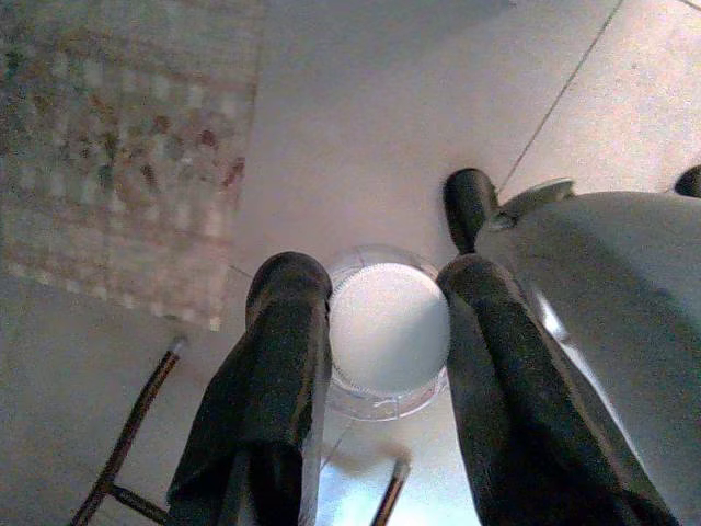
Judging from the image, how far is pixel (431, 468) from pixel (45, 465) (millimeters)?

740 mm

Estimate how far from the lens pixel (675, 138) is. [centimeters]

52.8 cm

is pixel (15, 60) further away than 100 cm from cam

no

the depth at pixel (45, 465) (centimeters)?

84.3 cm

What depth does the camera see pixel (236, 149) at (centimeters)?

60.5 cm

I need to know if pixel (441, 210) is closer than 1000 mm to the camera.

yes

